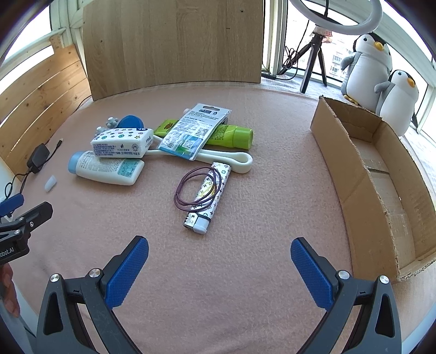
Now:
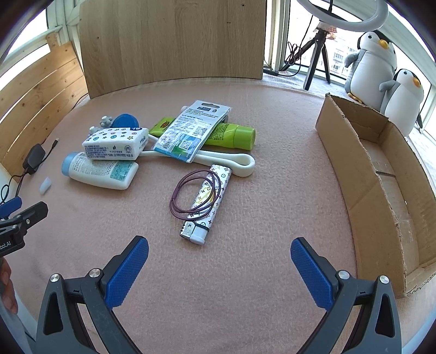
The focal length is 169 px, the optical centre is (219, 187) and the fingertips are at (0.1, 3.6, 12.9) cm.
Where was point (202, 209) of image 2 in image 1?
[204, 202]
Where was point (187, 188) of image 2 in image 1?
[190, 184]
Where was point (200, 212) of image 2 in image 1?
[203, 204]
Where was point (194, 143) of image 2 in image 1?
[196, 143]
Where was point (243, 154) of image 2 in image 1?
[242, 152]
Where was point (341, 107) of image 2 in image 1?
[334, 109]
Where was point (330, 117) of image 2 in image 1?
[323, 118]
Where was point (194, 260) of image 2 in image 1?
[196, 248]
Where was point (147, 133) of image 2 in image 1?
[152, 134]
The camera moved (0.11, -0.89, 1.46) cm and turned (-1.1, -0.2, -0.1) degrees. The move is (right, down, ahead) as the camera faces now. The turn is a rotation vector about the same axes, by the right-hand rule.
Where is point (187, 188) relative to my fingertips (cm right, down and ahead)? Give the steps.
In image 1: (190, 184)
Lens distortion: small
With the camera's turn undone = (190, 184) rotated by (1.1, 0.2, 0.1) degrees = (191, 181)
Shift in y = 181 - 188 = -7 px, too small to triangulate
Estimated depth ≈ 17.5 cm
Right of the camera = (x - centre x) × depth / focal length = (187 - 219) × 17.5 / 169 = -3.3 cm
Down from the camera = (y - centre y) × depth / focal length = (188 - 187) × 17.5 / 169 = 0.1 cm
From the fingertips = (right, down, depth) - fingertips = (-3.3, 0.1, 17.5) - (0.1, 3.6, 12.9) = (-3.4, -3.5, 4.6) cm
Is that point where the fingertips would close? no
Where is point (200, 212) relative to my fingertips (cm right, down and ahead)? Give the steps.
In image 1: (203, 204)
Lens distortion: small
With the camera's turn undone = (203, 204) rotated by (1.1, 0.2, 0.1) degrees = (204, 201)
Shift in y = 201 - 212 = -11 px
Pixels from centre = 201 - 187 = 14 px
Depth = (focal length × move down - pixels from centre × move ahead) / shift = (169 × (-0.89) - 14 × 1.46) / (-11) = (-150.41 - 20.44) / (-11) = -170.85 / (-11) = 15.5 cm
Right of the camera = (x - centre x) × depth / focal length = (200 - 219) × 15.5 / 169 = -1.7 cm
Down from the camera = (y - centre y) × depth / focal length = (212 - 187) × 15.5 / 169 = 2.3 cm
From the fingertips = (right, down, depth) - fingertips = (-1.7, 2.3, 15.5) - (0.1, 3.6, 12.9) = (-1.8, -1.3, 2.6) cm
Is that point where the fingertips would close? no
